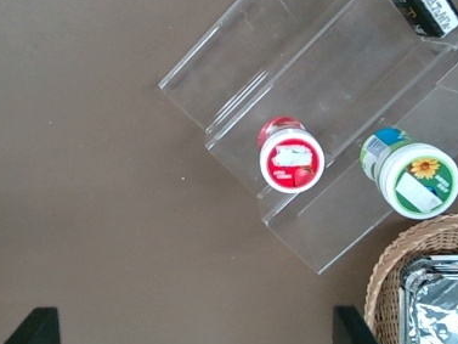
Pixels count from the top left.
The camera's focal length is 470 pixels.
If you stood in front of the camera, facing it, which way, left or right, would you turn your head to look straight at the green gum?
left

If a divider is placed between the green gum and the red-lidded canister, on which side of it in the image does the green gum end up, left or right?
right

